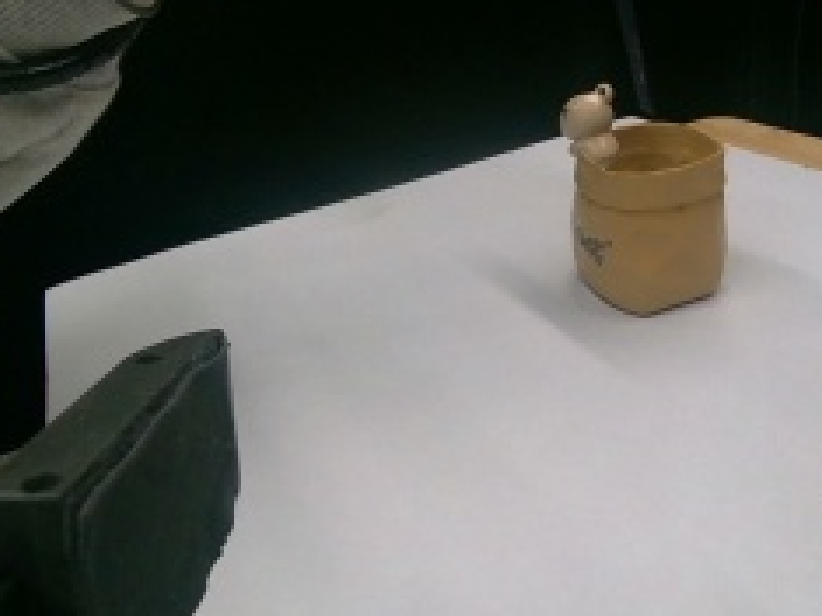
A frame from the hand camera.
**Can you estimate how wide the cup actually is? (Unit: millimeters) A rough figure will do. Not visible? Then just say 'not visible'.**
About 72 millimetres

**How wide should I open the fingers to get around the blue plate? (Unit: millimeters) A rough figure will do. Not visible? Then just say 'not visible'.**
not visible

